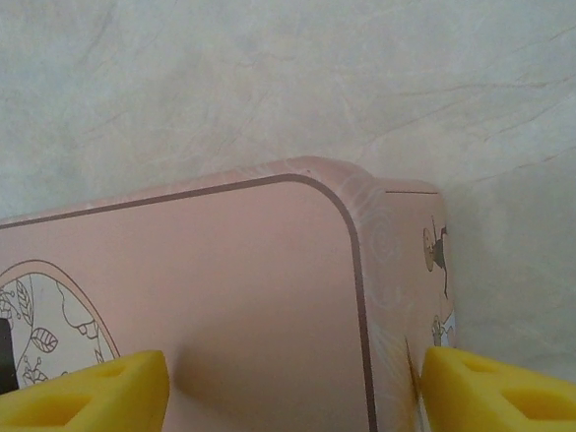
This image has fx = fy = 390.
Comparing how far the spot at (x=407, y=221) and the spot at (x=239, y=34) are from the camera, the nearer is the spot at (x=407, y=221).
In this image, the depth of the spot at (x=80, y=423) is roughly 61 mm.
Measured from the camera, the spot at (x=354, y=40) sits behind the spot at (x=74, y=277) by 42 mm.
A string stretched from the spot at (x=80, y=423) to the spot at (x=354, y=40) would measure 154 mm.
